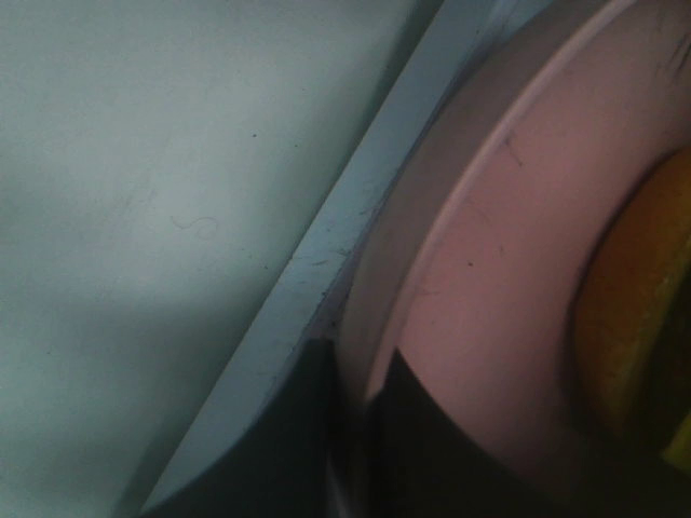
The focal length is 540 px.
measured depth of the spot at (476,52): 186 millimetres
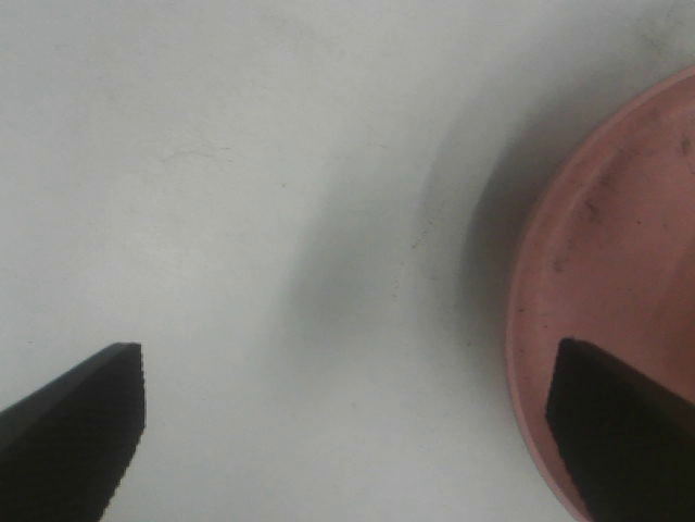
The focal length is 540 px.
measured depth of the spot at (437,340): 216 millimetres
